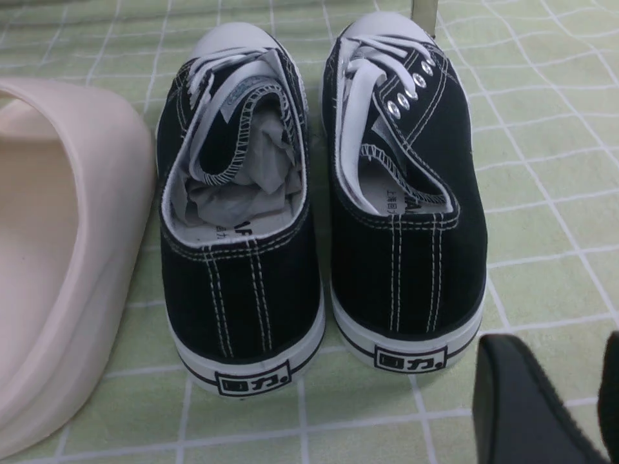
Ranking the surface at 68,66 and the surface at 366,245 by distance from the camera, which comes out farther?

surface at 68,66

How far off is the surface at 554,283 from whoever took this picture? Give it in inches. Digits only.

11.2

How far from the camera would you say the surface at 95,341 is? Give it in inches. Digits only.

10.2

